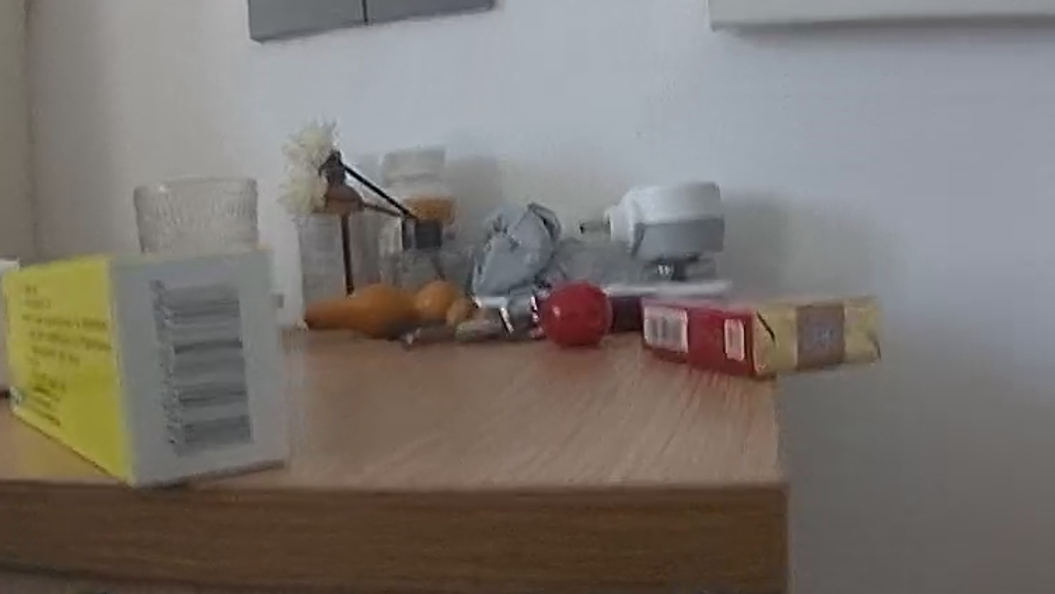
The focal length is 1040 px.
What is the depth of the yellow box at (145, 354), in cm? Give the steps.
Real span ≈ 5.1 cm
Edge pixels: (140, 257), (152, 485)
Apparent span = √((152 − 140)² + (485 − 257)²) = 228 px
Depth = focal length × real span ÷ apparent span = 1040 × 5.1 ÷ 228 = 23.3 cm
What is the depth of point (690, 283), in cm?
58.0
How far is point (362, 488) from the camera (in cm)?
21.8
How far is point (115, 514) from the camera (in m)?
0.238
